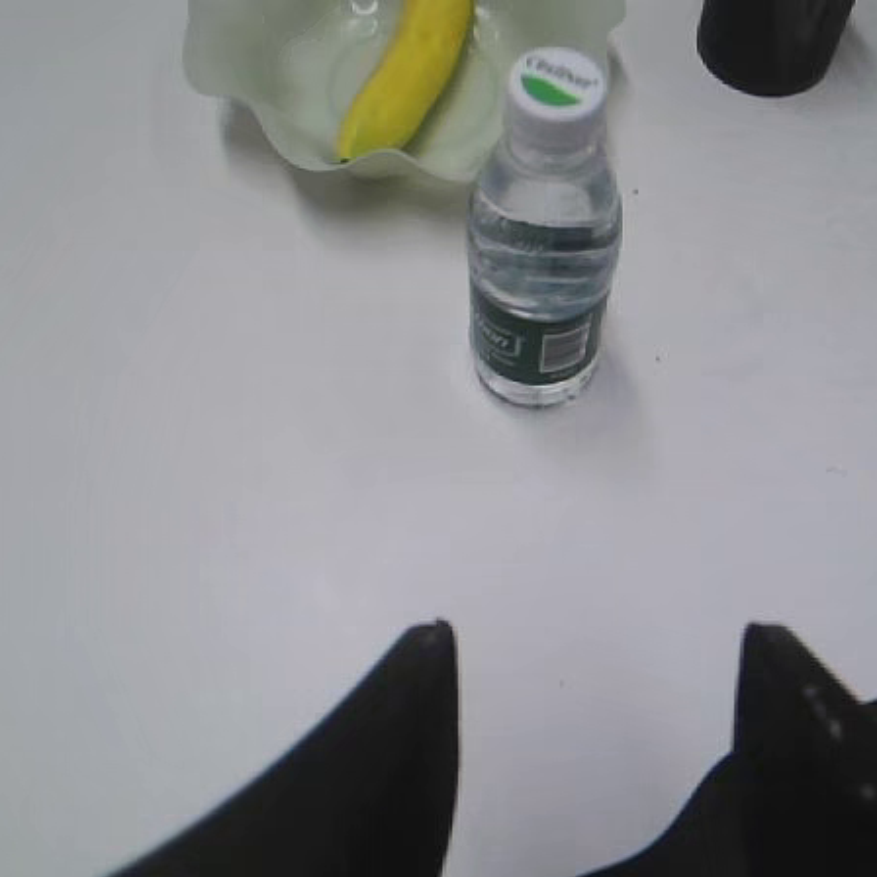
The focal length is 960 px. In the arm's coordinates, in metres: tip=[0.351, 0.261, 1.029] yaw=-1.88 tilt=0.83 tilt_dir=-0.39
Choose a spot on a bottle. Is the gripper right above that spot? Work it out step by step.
Bottle: pixel (547, 210)
Spot straight below the gripper: (515, 844)
Error right in the picture ~ -0.002 m
Error up in the picture ~ 0.189 m
Picture right, in the arm's axes = (cos(yaw), sin(yaw)) = (cos(-1.88), sin(-1.88)) = (-0.304, -0.953)
Picture up, in the arm's axes = (-sin(yaw), cos(yaw)) = (0.953, -0.304)
Move = error right * picture right + error up * picture up = -0.002 * (-0.304, -0.953) + 0.189 * (0.953, -0.304) = (0.181, -0.056) m
Target = tip + move = (0.351, 0.261) + (0.181, -0.056) = (0.532, 0.205) m
Distance to move = sqrt(0.181**2 + (-0.056)**2) = 0.189 m
Lined up (within 0.02 m)? 0.189 >= 0.02, so no
